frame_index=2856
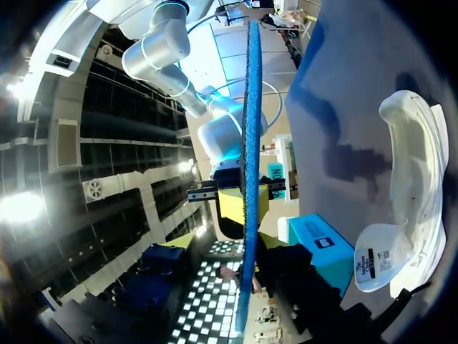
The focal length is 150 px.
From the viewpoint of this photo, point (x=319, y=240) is 1.2 ft away.
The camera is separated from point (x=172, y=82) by 1.3 ft.
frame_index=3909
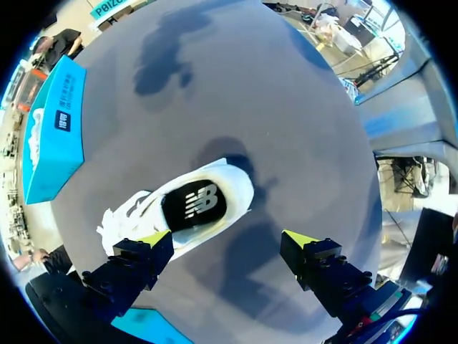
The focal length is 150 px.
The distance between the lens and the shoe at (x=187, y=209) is 0.7 ft.
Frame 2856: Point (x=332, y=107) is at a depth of 1.1 ft.
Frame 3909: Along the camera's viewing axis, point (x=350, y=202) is 0.8 ft out.
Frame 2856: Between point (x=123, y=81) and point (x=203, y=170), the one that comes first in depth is point (x=203, y=170).
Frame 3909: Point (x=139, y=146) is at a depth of 0.8 ft.
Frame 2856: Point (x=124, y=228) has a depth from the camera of 12.0 ft.
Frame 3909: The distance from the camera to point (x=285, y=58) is 0.8 ft.
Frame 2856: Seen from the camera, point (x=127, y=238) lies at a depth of 12.1 ft.
